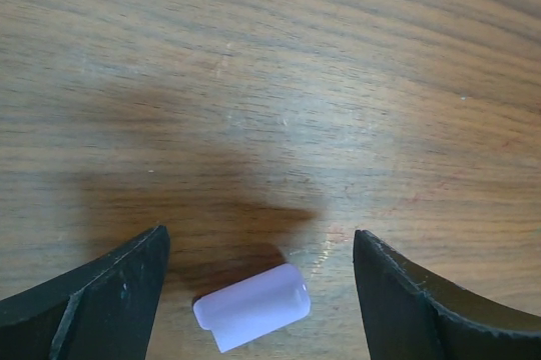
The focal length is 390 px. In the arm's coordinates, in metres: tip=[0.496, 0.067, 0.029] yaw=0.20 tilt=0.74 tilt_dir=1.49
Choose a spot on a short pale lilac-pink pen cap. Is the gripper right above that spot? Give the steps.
Short pale lilac-pink pen cap: pixel (261, 304)
Spot straight below the gripper: (253, 229)
Gap right in the image ≈ 0.000 m
Gap up in the image ≈ -0.025 m
Image right, in the arm's axes = (cos(yaw), sin(yaw)) = (cos(0.20), sin(0.20)) = (0.980, 0.199)
Image up, in the arm's axes = (-sin(yaw), cos(yaw)) = (-0.199, 0.980)
Move = gap right · image right + gap up · image up = 0.000 · (0.980, 0.199) + (-0.025) · (-0.199, 0.980) = (0.005, -0.025) m
Goal = tip + move = (0.496, 0.067) + (0.005, -0.025) = (0.501, 0.042) m
Length of the move = √(0.005² + (-0.025)²) = 0.025 m
Lined up (within 0.02 m)? 0.025 ≥ 0.02, so no
